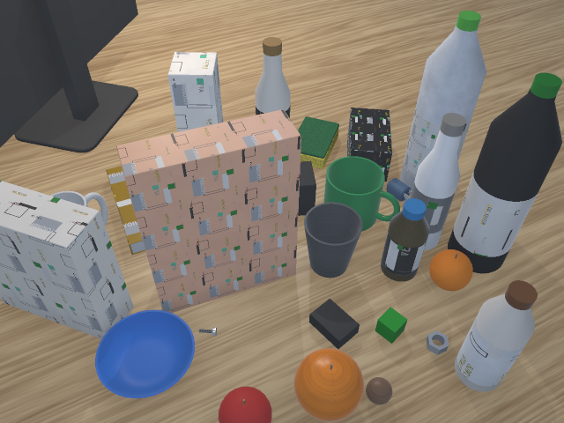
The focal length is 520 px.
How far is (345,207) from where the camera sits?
2.511 ft

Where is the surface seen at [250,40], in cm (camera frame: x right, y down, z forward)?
(-7.7, -42.0, 128.6)

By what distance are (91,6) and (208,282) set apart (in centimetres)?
64.3

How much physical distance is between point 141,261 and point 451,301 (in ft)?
1.540

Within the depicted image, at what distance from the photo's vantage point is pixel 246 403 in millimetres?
591

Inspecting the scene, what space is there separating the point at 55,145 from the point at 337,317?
2.065 feet

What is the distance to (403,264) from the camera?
2.466 feet

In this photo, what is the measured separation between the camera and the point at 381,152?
2.912 ft

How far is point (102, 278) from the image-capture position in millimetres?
650

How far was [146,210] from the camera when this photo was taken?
592 mm

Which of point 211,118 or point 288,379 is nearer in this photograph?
point 288,379

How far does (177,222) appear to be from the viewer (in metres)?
0.623

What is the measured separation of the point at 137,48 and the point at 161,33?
0.302 feet

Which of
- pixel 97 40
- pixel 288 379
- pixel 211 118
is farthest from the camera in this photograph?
pixel 97 40

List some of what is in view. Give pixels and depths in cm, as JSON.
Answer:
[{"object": "bottle", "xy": [508, 175], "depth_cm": 65.5}, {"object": "mug", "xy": [359, 181], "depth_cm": 88.4}, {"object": "box", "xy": [41, 253], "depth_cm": 59.8}, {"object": "block", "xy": [334, 323], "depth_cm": 70.5}]

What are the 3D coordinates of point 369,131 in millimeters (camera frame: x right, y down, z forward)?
(156, -142, 925)

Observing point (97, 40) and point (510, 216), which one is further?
point (97, 40)

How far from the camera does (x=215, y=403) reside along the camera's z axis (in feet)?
2.135
